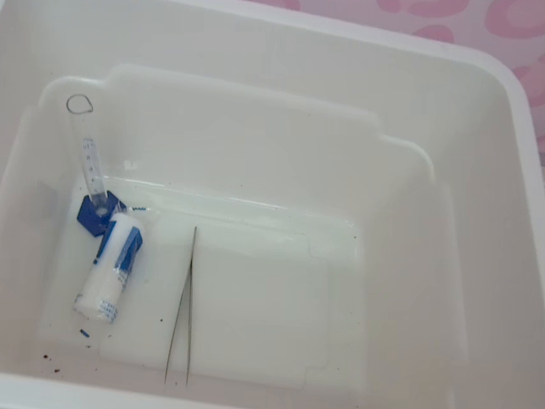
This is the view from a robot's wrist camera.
Input: From the camera's point of view, which is nearer: pixel (242, 308) or the cylinder near (89, 155)?
Output: The closer one is the cylinder near (89, 155).
Input: Of pixel (83, 142) and the tweezers near (187, 285), which sits deeper in the scene?
Output: The more distant is the tweezers near (187, 285).
Input: depth from camera for the bottle near (112, 269)
No need to be exact.
Output: Maybe 321 millimeters.
Input: Can you tell how much farther the camera is from pixel (375, 242) than from pixel (306, 130)? No need to be exact.
Output: Close to 57 millimeters.
Input: How far apart are the tweezers near (187, 285) and the bottle near (112, 269) in real space, point to point? No need to be exact.
Output: Estimated: 70 millimeters.
